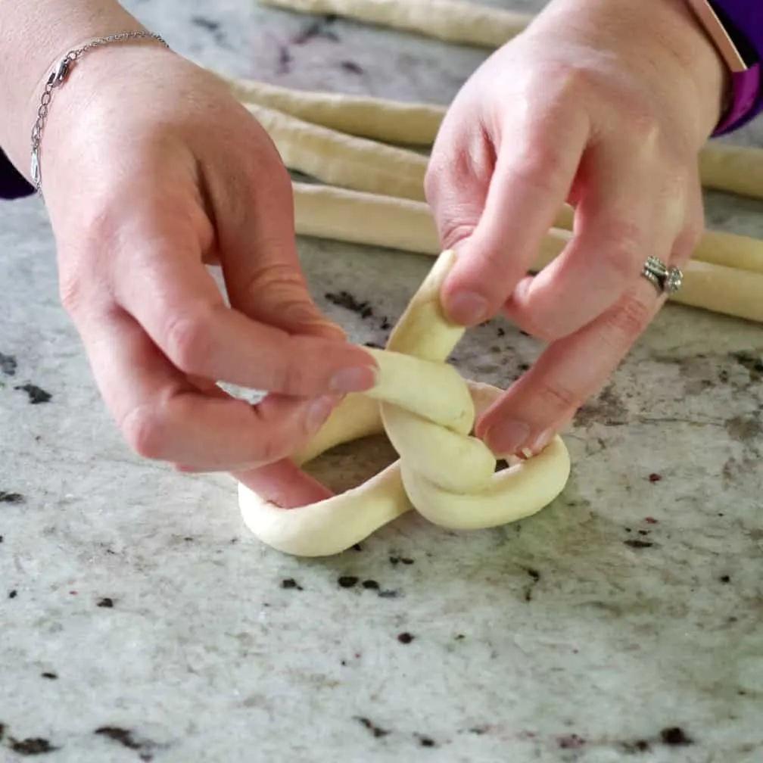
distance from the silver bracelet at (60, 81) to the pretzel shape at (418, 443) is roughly 6.3 inches
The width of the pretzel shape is 3.6 inches.
